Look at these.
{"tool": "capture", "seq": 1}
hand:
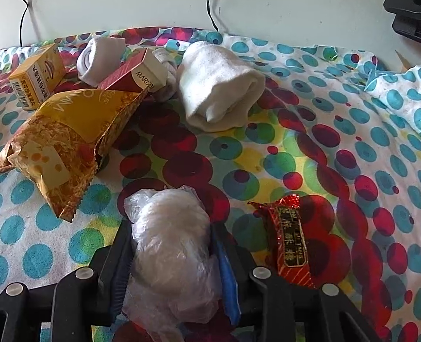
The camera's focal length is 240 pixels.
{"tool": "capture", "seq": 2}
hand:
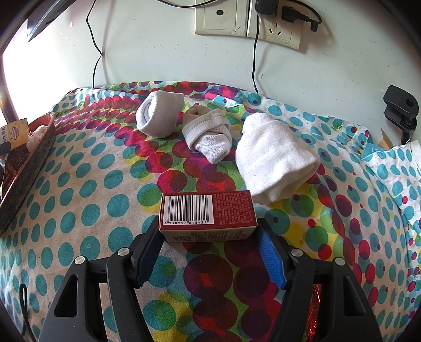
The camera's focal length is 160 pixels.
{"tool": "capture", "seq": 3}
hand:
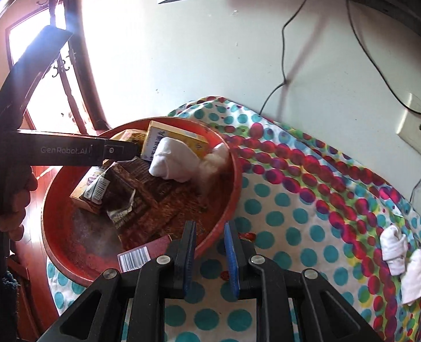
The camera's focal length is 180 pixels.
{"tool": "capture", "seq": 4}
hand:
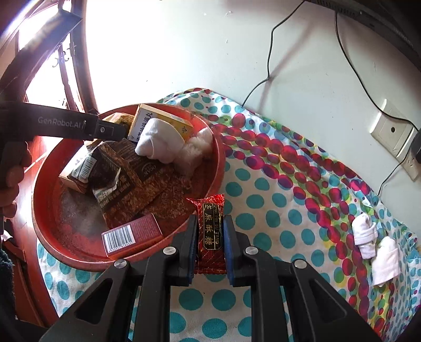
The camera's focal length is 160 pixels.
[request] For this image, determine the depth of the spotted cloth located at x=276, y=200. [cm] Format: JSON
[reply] {"value_cm": 21.8}
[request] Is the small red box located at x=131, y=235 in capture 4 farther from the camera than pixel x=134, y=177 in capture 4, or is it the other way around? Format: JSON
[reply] {"value": "pixel x=134, y=177 in capture 4"}
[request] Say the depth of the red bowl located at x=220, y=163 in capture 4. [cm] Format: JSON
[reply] {"value_cm": 19.8}
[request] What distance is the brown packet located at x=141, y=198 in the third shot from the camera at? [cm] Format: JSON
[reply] {"value_cm": 19.3}
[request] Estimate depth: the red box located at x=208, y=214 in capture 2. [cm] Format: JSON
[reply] {"value_cm": 10.0}
